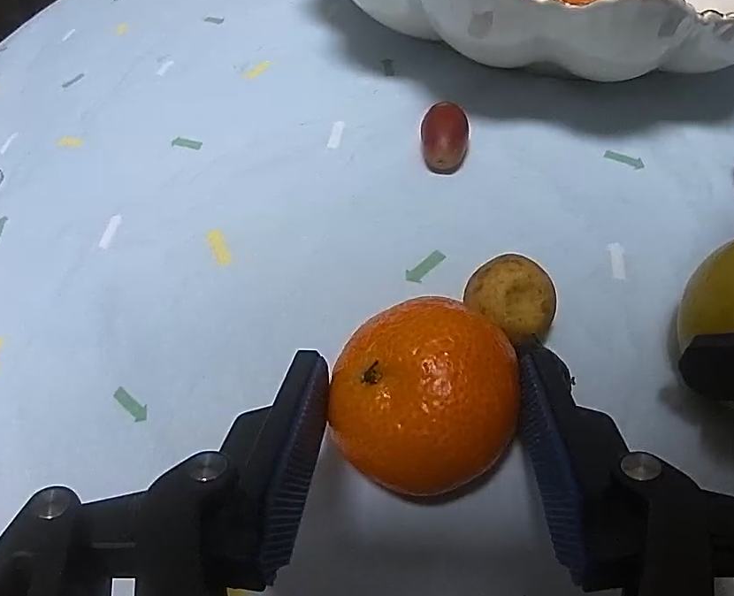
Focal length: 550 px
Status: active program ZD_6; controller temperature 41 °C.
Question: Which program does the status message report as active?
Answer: The active program is ZD_6.

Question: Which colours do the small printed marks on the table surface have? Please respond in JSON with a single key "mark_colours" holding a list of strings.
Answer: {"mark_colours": ["green", "yellow", "white"]}

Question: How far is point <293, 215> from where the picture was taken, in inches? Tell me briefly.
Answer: Looking through the camera, point <293, 215> is about 7.3in away.

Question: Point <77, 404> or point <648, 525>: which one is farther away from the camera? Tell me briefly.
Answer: Of point <77, 404> and point <648, 525>, the one sitting further away is point <77, 404>.

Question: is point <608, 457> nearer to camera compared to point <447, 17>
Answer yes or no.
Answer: yes

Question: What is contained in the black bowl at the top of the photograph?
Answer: The bowl is white, not black; something orange is partly visible inside.

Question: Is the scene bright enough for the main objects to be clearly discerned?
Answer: Yes, sufficiently bright.

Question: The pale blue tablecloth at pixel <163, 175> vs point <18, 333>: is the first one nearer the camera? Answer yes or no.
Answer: no

